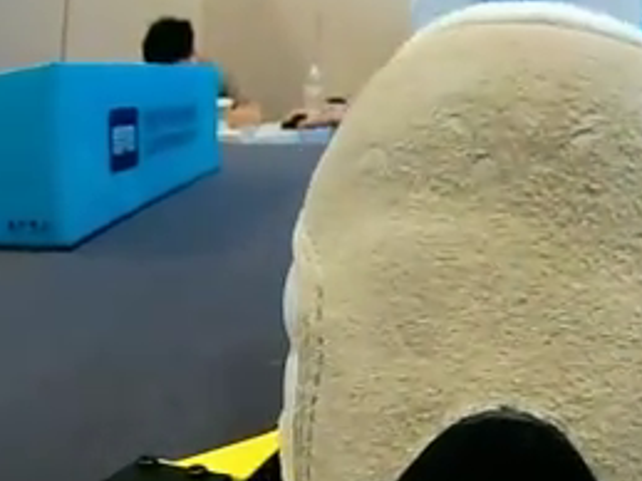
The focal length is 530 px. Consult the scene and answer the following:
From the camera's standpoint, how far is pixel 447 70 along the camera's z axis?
57 mm

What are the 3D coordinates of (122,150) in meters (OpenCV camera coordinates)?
(-0.191, -0.080, 0.465)

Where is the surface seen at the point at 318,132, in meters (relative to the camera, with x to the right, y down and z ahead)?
(-0.019, -0.382, 1.869)

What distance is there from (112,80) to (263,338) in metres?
0.307

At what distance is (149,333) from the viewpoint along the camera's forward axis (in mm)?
255

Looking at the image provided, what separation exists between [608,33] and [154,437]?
0.182 meters

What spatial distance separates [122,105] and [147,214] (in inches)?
4.07

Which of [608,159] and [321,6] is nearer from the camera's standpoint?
[608,159]

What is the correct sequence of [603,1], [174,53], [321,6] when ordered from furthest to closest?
[321,6] → [174,53] → [603,1]

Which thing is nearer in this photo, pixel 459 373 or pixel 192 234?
pixel 459 373

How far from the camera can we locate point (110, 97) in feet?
1.415

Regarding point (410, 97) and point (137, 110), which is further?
point (137, 110)

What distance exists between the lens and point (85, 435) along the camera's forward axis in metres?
0.175

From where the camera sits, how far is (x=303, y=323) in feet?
0.214

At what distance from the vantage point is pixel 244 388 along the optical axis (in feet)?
0.677

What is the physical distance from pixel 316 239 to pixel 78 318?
0.829 ft

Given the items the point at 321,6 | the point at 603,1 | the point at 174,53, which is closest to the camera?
the point at 603,1

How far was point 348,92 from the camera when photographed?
2.307 metres

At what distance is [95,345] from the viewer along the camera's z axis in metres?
0.241

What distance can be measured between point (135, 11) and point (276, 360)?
2572 mm

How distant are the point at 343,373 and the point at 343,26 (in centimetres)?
240.7

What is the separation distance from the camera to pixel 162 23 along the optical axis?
1.808 m

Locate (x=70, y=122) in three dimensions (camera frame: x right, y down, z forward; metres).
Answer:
(-0.206, -0.087, 0.377)
